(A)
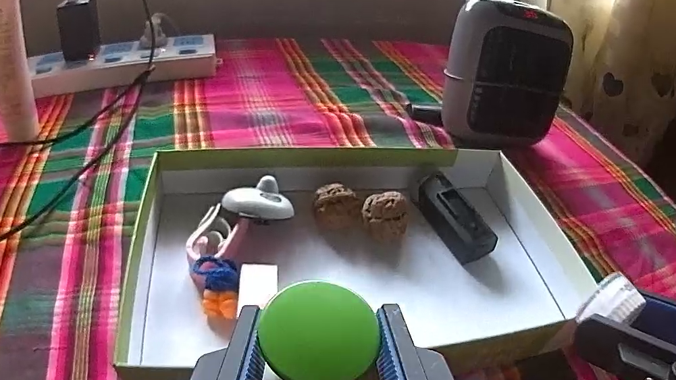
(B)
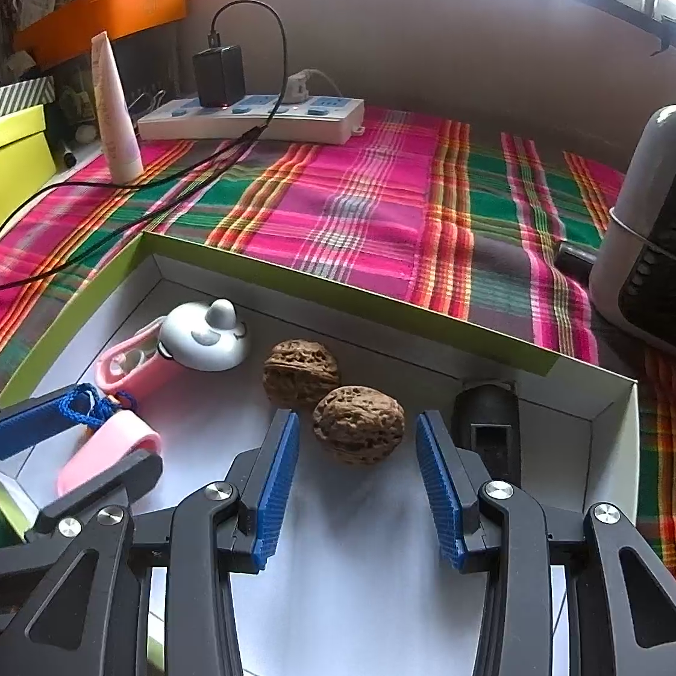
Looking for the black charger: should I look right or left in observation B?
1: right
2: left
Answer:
2
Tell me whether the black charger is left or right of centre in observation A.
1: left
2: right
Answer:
2
